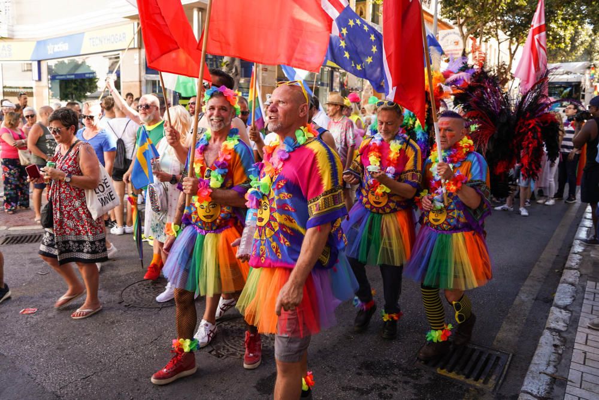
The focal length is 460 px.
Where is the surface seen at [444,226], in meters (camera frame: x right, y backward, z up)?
(1.22, -3.84, -0.23)

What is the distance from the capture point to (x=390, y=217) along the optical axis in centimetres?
408

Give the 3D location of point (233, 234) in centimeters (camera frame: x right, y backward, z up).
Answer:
(-52, -359, -27)

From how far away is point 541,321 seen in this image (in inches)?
183

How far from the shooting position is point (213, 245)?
3504mm

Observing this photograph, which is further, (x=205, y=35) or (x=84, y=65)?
(x=84, y=65)

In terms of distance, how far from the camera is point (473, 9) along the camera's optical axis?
56.5 feet

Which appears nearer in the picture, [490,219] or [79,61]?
[490,219]

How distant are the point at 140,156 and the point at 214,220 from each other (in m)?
2.09

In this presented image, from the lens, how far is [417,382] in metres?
3.51

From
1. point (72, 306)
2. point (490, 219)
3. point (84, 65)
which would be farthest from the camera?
point (84, 65)

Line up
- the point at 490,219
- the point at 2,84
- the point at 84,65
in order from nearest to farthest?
the point at 490,219 → the point at 84,65 → the point at 2,84

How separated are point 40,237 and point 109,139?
194 cm

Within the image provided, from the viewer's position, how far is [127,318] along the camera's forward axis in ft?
14.8

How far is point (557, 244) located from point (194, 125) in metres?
7.01

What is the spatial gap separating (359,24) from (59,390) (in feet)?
14.2

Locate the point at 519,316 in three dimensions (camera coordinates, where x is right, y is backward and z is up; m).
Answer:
(2.27, -4.73, -1.21)

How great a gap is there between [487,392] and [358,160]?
2.20 m

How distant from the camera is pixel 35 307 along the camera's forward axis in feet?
15.5

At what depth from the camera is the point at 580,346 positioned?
3.95 meters

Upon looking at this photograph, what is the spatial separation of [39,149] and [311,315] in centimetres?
779

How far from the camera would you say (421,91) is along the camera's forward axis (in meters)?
3.30
